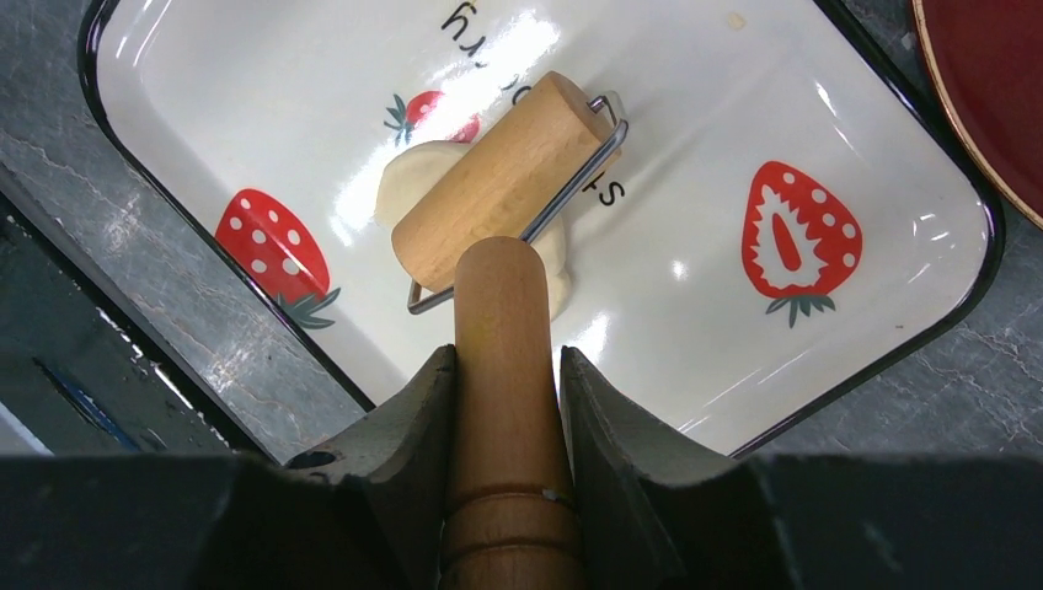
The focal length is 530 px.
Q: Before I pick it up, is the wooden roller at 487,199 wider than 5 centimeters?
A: no
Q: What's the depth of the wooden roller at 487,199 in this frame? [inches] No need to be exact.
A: about 8 inches
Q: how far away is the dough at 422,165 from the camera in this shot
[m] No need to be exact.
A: about 0.24 meters
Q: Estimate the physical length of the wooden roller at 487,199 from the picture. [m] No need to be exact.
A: about 0.10 meters
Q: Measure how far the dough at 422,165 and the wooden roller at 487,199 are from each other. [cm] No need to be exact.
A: about 7 centimeters
